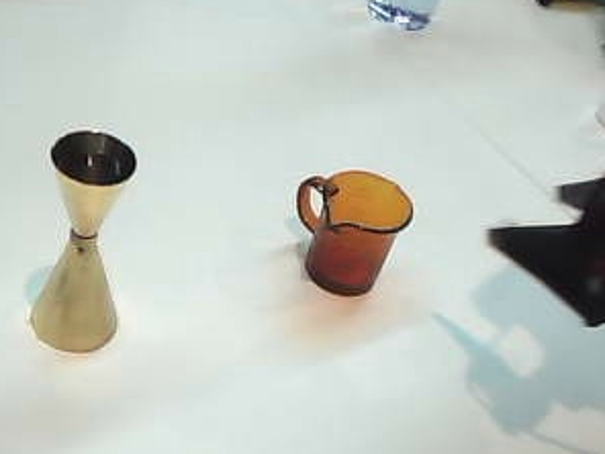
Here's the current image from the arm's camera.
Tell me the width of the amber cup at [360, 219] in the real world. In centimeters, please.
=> Looks like 5.8 centimeters.
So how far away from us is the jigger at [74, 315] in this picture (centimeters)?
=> About 53.2 centimeters.
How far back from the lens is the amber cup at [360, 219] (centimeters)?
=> It's about 57.8 centimeters away.
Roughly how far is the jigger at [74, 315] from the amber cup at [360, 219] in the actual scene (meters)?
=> They're about 0.188 meters apart.
